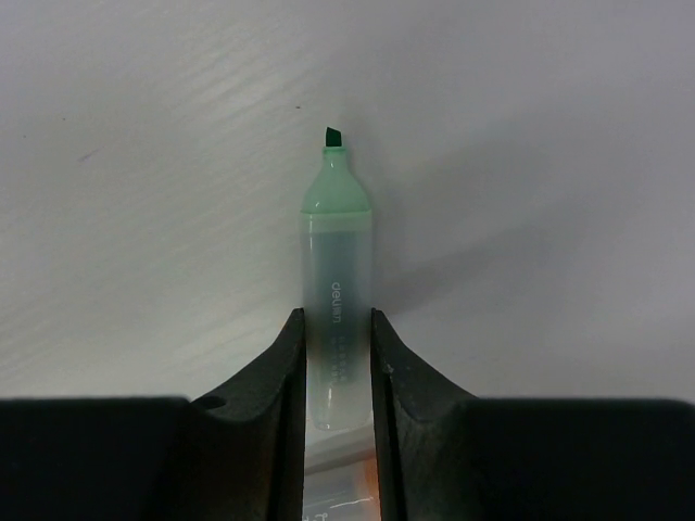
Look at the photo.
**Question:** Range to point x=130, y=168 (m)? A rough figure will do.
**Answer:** 0.14 meters

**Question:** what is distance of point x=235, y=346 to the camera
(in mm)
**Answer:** 157 millimeters

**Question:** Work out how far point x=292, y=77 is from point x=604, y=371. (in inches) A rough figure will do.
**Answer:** 6 inches

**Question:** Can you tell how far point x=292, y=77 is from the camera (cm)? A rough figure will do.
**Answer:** 13 centimeters

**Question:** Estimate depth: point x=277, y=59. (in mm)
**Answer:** 132 millimeters

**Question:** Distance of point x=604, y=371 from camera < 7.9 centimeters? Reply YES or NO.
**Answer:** NO

